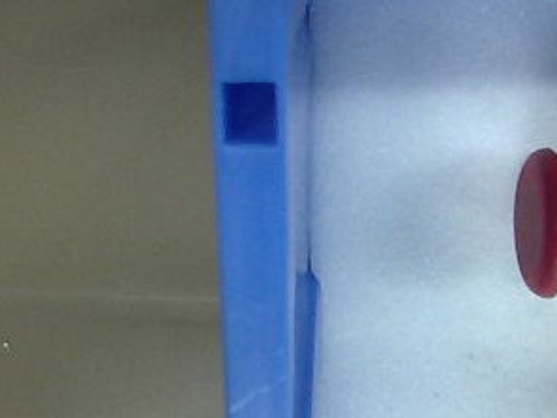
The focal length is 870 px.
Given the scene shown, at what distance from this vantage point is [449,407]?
0.277 m

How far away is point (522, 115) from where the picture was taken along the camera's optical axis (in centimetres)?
24.3

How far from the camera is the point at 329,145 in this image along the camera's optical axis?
24.9cm

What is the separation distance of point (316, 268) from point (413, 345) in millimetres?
39

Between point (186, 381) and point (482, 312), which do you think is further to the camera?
point (186, 381)

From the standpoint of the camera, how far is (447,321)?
26.6 cm

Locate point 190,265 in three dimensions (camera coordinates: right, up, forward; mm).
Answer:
(-29, -19, 286)

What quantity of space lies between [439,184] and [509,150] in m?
0.021

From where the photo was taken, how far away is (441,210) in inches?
10.00

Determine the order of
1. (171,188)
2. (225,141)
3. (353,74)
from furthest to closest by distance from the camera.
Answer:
1. (171,188)
2. (353,74)
3. (225,141)

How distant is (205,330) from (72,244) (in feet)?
0.175

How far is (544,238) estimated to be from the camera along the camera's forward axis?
214 millimetres

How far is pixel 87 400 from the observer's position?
0.997 ft

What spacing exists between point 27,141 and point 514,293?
158mm

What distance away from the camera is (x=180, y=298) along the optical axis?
290mm

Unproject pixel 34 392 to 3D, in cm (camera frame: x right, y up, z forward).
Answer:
(-8.6, -6.5, 30.4)

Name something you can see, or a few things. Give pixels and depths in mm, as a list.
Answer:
- button box [259, 306]: 142 mm

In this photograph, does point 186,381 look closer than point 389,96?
No
